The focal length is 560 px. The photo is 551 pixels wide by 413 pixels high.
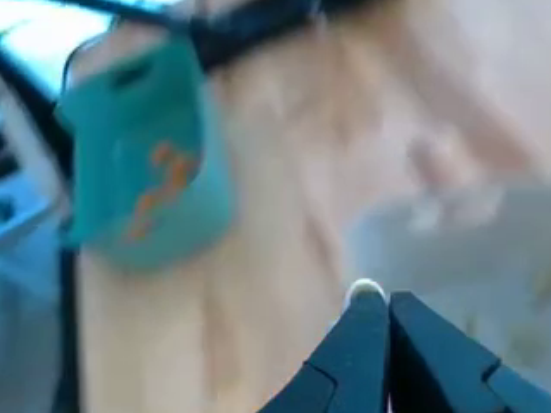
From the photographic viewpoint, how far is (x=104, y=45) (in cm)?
75.7

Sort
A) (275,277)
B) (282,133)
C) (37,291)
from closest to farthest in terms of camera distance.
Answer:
(275,277) < (282,133) < (37,291)

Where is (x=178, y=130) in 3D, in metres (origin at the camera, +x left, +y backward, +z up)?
(0.097, -0.593, 0.078)

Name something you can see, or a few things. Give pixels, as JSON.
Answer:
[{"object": "pale trinket", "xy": [363, 280]}]

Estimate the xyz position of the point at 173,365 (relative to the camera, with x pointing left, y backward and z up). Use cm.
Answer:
(7.8, -44.3, -12.4)

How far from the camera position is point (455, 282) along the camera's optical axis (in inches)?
15.12

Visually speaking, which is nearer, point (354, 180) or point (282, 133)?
point (354, 180)

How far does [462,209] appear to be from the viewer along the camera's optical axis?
364mm

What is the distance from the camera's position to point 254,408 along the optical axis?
39.6cm

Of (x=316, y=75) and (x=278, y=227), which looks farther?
(x=316, y=75)

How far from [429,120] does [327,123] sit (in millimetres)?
96

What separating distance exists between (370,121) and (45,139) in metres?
0.33

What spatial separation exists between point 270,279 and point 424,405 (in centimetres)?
38.0

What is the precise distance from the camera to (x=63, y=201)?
1.911 ft

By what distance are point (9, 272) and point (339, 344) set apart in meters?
1.96

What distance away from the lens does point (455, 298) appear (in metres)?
0.38

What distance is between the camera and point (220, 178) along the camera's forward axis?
1.554 ft

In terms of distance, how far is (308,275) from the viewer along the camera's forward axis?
43.9 cm
